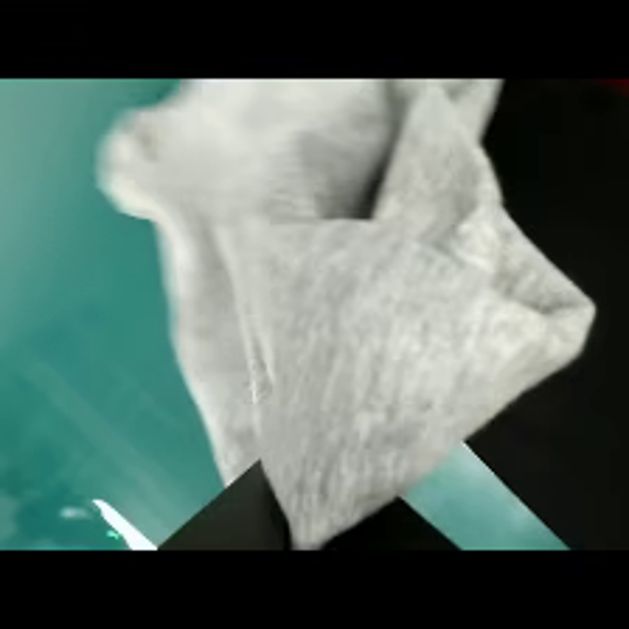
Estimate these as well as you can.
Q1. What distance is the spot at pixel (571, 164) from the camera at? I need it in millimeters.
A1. The camera is 334 mm from the spot at pixel (571, 164).

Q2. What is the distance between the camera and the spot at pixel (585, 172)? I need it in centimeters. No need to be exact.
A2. Estimated at 33 cm.

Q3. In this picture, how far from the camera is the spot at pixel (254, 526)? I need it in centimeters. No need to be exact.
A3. The spot at pixel (254, 526) sits about 12 cm away.

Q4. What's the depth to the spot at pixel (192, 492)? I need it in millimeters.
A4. Depth: 520 mm.

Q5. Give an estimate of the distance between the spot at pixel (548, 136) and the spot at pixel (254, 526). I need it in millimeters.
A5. Roughly 296 mm.

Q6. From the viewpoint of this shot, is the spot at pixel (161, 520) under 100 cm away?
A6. Yep

